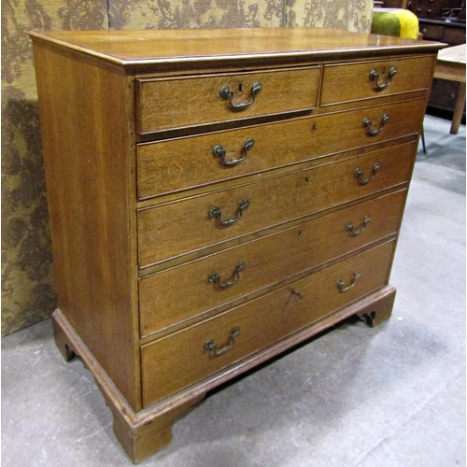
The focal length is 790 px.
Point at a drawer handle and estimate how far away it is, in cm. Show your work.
Position in the image: (231, 95)
Endpoints: (221, 97), (259, 92)
Size in pixels = √((259 - 221)² + (97 - 92)²) = 38 px
Physical size ≈ 10.2 cm
Distance = focal length · physical size / size in pixels = 790 · 10.2 / 38 = 212.1 cm
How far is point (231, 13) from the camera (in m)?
2.988
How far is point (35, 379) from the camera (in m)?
2.767
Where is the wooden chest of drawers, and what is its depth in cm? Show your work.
Position in the image: (218, 200)
Endpoints: (68, 357), (367, 35)
Size in pixels = √((367 - 68)² + (357 - 35)²) = 439 px
Physical size ≈ 133.2 cm
Distance = focal length · physical size / size in pixels = 790 · 133.2 / 439 = 239.7 cm
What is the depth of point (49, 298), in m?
3.045
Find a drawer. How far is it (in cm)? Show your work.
Position in the image: (266, 147)
Endpoints: (140, 172), (423, 110)
Size in pixels = √((423 - 140)² + (172 - 110)²) = 290 px
Physical size ≈ 84.7 cm
Distance = focal length · physical size / size in pixels = 790 · 84.7 / 290 = 230.7 cm
